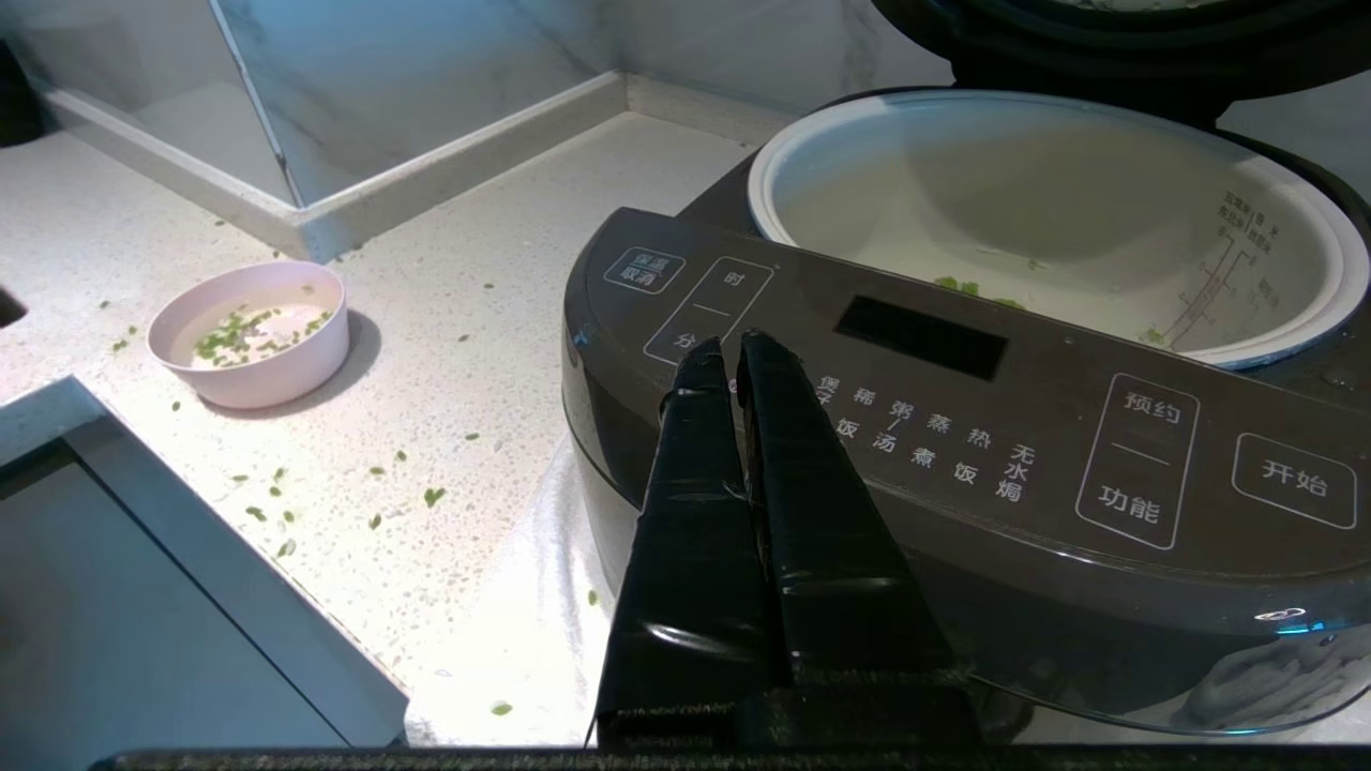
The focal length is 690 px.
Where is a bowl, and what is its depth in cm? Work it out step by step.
Pixel: (250, 333)
Endpoints: (161, 360), (346, 314)
Size in the image = √((346 - 161)² + (360 - 314)²) = 191 px
Real size ≈ 11.9 cm
Distance = focal length × real size / size in the image = 690 × 11.9 / 191 = 43.0 cm
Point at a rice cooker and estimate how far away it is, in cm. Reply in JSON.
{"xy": [1054, 271], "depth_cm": 37.3}
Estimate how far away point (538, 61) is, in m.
0.66
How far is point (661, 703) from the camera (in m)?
0.07
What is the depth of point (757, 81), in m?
0.73
